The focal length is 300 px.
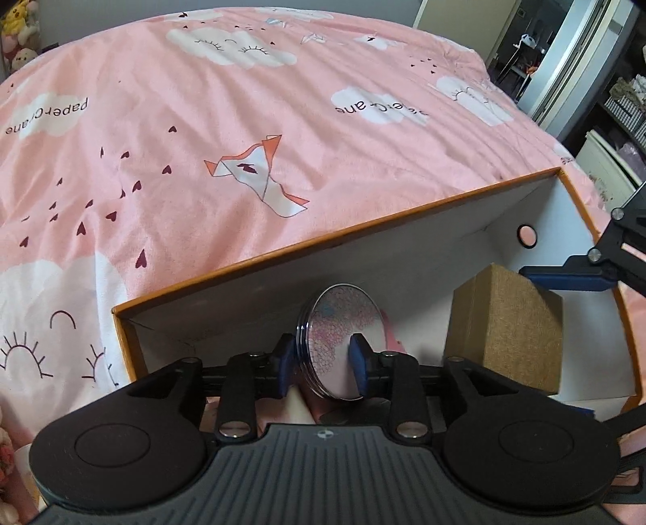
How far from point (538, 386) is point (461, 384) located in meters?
0.074

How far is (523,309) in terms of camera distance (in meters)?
0.124

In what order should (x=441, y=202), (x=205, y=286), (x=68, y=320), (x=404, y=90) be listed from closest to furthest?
(x=205, y=286)
(x=441, y=202)
(x=68, y=320)
(x=404, y=90)

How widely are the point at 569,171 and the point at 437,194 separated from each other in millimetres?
461

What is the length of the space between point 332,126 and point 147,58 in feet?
1.070

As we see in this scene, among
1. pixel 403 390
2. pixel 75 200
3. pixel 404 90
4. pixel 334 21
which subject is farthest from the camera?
pixel 334 21

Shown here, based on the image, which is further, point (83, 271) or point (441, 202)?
point (83, 271)

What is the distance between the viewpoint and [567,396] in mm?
201

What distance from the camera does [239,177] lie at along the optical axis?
0.262 m

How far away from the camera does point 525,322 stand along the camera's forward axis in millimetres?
121

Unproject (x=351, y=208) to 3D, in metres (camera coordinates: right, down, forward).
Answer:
(0.022, -0.052, 0.253)

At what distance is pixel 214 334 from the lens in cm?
18.4

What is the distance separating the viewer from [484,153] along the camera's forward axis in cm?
40.7

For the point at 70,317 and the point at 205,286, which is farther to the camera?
the point at 70,317

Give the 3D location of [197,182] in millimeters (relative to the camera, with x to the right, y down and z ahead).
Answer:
(-111, -76, 238)

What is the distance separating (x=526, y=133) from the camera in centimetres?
51.2

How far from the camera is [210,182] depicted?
24.3 cm

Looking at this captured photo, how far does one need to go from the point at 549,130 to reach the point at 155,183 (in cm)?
215.6

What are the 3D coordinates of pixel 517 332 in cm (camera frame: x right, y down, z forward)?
(9.0, 2.9, 11.9)

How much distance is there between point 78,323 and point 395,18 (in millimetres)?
2116

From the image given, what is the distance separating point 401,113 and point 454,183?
0.159 metres

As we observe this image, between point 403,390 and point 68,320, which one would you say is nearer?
point 403,390

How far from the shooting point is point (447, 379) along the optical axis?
0.085m
